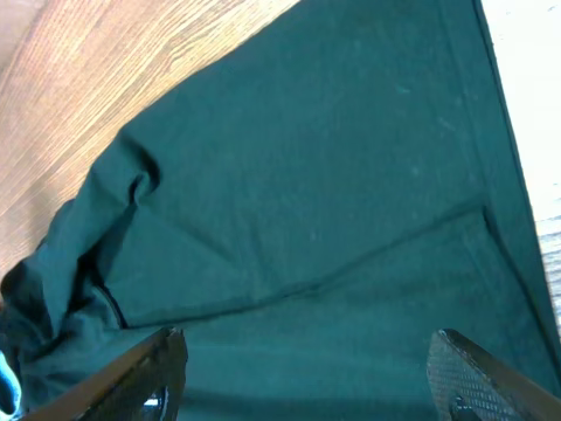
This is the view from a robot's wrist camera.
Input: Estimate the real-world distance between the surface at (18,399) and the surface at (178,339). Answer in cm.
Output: 64.5 centimeters
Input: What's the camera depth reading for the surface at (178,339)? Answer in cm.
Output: 9.5 centimeters
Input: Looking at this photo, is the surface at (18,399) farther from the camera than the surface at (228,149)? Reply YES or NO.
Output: YES
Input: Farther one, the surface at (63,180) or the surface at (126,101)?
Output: the surface at (63,180)
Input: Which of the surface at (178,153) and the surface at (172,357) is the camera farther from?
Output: the surface at (178,153)
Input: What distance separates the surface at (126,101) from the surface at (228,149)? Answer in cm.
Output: 14.7 centimeters
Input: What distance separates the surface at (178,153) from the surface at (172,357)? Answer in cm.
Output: 28.1 centimeters
